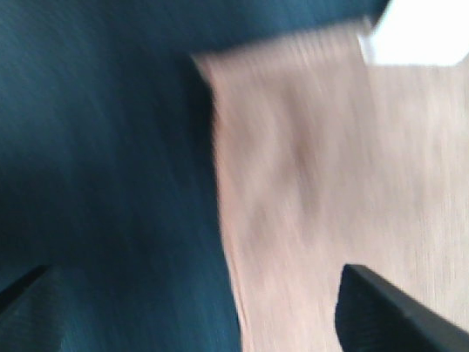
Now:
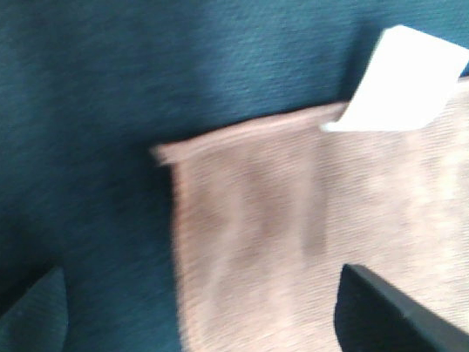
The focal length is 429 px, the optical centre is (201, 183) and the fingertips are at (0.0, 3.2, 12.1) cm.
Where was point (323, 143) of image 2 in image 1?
[357, 67]
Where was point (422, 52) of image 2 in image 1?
out of view
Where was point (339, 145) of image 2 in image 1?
[373, 73]
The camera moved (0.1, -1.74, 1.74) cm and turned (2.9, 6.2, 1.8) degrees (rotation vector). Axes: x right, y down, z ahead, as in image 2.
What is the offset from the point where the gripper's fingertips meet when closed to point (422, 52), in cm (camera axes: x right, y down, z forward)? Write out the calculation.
Match in image 1: out of view, so can't triangulate
Depth by eye ~ 11.7 cm
Right of the camera = (x - centre x) * depth / focal length = (422 - 201) * 11.7 / 429 = 6.0 cm
Down from the camera = (y - centre y) * depth / focal length = (52 - 183) * 11.7 / 429 = -3.6 cm
From the fingertips = (right, down, depth) - fingertips = (6.0, -3.6, 11.7) - (0.0, 3.2, 12.1) = (6.0, -6.8, -0.4) cm
Between the fingers? no
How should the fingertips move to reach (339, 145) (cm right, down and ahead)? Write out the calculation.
Match in image 1: (373, 73)
Lens distortion: small
Without the rotation = (373, 73) rotated by (-2.9, -6.2, -1.8) degrees = (317, 95)
Shift in y = 95 - 145 = -50 px
Pixels from centre = 95 - 183 = -88 px
Depth = (focal length * move down - pixels from centre * move ahead) / shift = (429 * (-1.74) - (-88) * 1.74) / (-50) = (-746.46 - (-153.12)) / (-50) = -593.34 / (-50) = 11.9 cm
Right of the camera = (x - centre x) * depth / focal length = (339 - 201) * 11.9 / 429 = 3.8 cm
Down from the camera = (y - centre y) * depth / focal length = (145 - 183) * 11.9 / 429 = -1.1 cm
From the fingertips = (right, down, depth) - fingertips = (3.8, -1.1, 11.9) - (0.0, 3.2, 12.1) = (3.8, -4.3, -0.2) cm
Between the fingers? no
